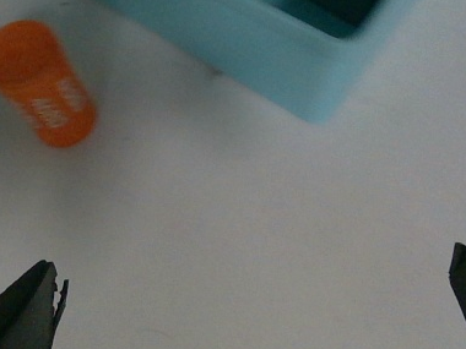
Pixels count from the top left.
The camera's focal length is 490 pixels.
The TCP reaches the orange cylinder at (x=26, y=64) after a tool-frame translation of 10.2 cm to the left, 2.2 cm down and 18.5 cm forward.
